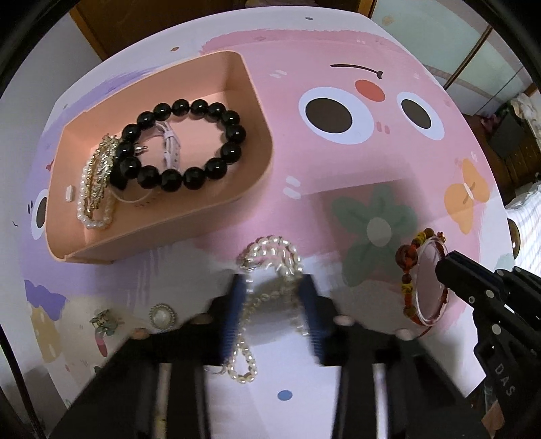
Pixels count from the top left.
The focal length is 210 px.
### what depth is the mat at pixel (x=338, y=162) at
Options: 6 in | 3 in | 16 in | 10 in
6 in

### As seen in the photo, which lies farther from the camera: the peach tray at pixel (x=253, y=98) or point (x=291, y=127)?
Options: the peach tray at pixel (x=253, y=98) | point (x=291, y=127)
point (x=291, y=127)

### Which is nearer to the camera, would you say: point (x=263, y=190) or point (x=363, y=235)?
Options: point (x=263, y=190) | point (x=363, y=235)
point (x=263, y=190)

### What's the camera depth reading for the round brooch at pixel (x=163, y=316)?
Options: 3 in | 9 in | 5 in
5 in

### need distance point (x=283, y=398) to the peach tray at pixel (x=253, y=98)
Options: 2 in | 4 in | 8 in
8 in

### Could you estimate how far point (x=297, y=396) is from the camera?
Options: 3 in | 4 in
4 in

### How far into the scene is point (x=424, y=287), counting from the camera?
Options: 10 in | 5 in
5 in

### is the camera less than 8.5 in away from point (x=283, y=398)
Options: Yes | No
Yes

